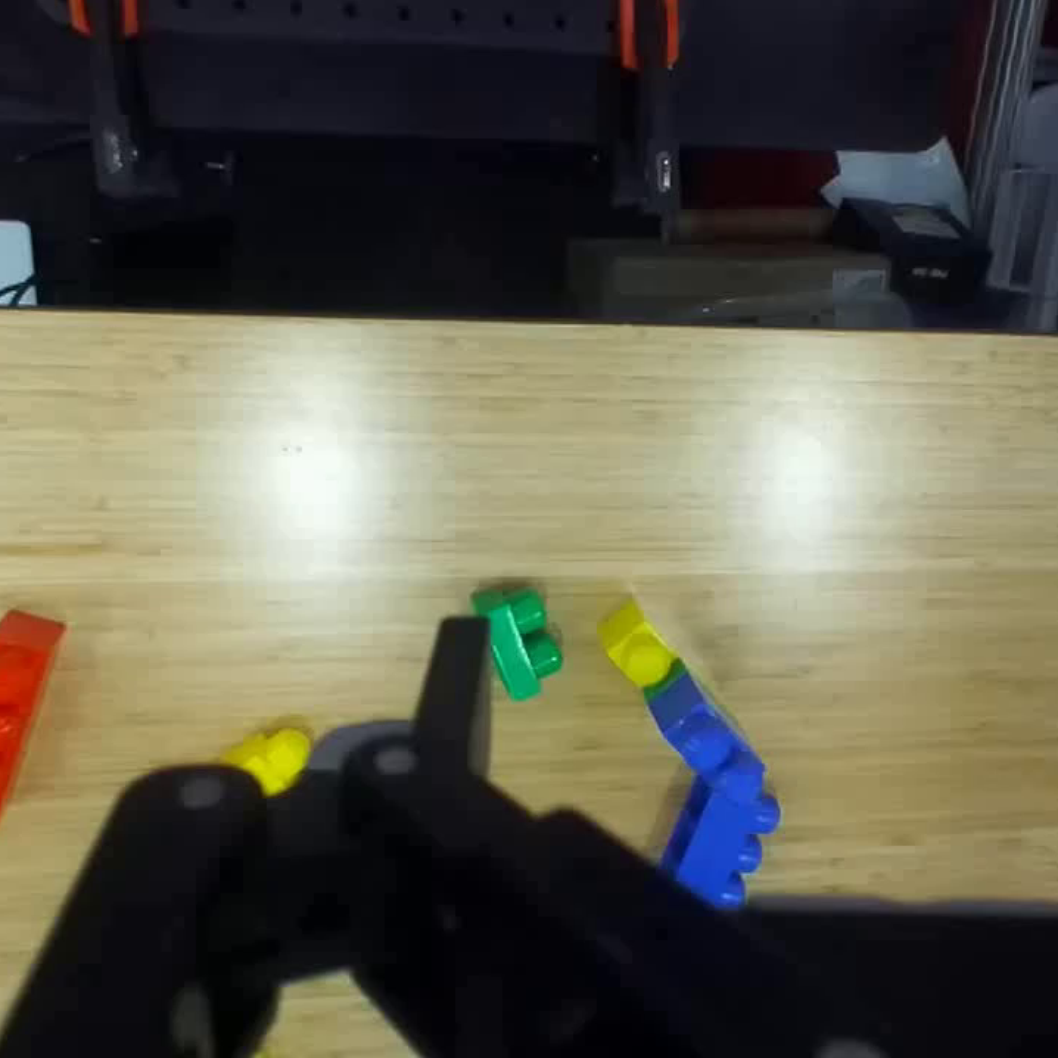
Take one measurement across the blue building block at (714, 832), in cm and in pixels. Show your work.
Actual size ≈ 6.0 cm
Edge pixels: (678, 817), (760, 852)
Apparent size = √((760 - 678)² + (852 - 817)²) = 89 px
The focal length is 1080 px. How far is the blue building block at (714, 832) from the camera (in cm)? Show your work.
Depth = focal length · actual size / apparent size = 1080 · 6.0 / 89 = 72.8 cm
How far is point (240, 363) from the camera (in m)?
0.59
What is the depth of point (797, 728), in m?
0.73
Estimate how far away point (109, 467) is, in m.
0.59
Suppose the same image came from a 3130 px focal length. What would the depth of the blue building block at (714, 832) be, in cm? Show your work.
Depth = focal length · actual size / apparent size = 3130 · 6.0 / 89 = 211.0 cm
